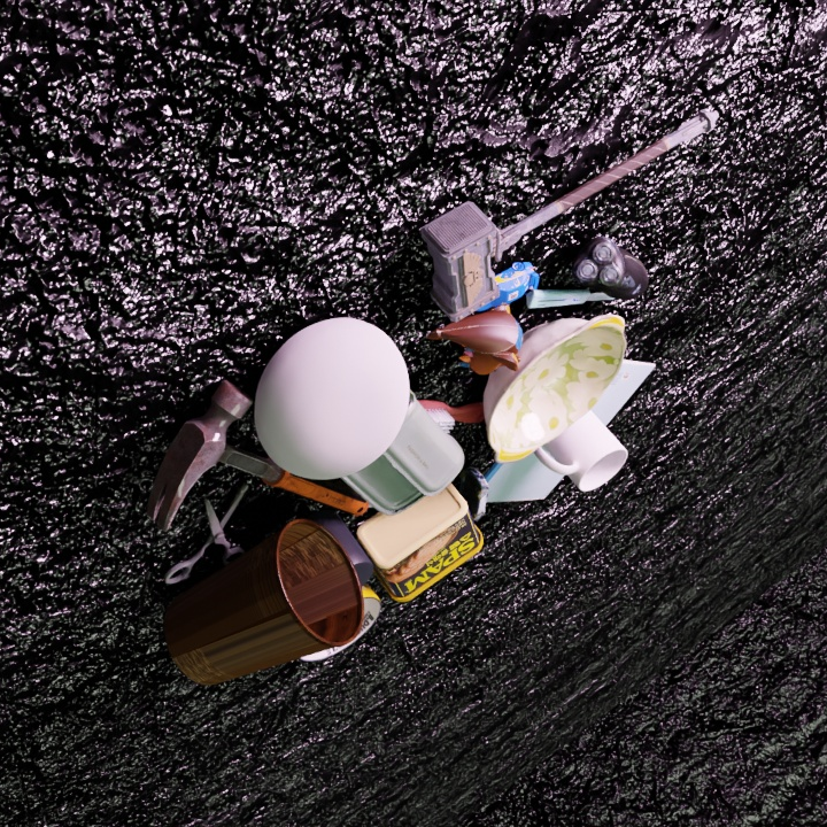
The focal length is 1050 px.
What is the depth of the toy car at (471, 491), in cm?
130.9
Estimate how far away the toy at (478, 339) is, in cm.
106.1
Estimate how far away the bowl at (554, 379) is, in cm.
117.0
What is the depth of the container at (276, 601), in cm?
106.9
